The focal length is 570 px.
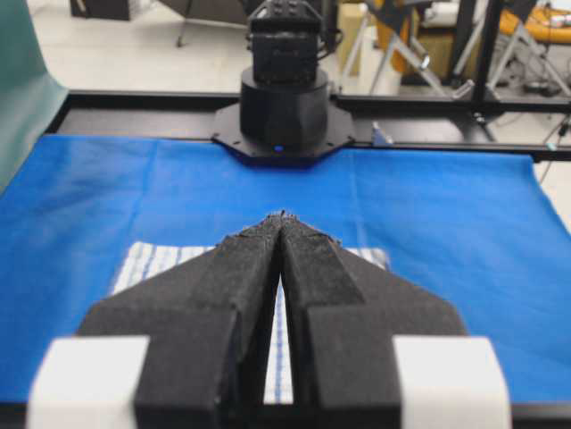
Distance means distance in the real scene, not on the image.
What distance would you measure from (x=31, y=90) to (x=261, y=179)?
405 mm

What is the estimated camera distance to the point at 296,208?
2.270ft

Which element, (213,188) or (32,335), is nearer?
(32,335)

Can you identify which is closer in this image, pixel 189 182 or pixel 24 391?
pixel 24 391

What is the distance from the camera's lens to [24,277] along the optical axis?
0.357 ft

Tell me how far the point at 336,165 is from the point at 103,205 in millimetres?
316

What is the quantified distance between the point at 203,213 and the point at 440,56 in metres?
2.789

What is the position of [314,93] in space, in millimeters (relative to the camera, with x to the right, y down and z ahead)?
(54, -161, 782)

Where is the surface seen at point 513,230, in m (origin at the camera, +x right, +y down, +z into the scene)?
(0.280, 0.023, 0.666)

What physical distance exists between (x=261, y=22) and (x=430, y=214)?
1.080 feet

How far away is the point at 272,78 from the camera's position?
0.784 meters

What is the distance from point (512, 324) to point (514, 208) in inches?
26.21

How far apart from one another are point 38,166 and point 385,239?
0.468m

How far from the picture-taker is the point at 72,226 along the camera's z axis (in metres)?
0.648

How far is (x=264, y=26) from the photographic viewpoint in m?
0.748

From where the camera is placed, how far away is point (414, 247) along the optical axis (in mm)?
143

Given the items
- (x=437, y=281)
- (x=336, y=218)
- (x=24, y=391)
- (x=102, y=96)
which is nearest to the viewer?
(x=24, y=391)

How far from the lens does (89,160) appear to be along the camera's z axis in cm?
78.2

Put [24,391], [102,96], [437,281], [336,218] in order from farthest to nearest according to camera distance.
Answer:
[102,96]
[336,218]
[437,281]
[24,391]

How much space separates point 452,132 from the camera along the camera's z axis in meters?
0.895

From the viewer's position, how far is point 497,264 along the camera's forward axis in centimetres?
11.6

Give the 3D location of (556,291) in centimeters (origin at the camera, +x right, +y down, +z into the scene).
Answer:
(5.0, 1.4, 10.0)

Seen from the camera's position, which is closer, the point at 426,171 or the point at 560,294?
the point at 560,294
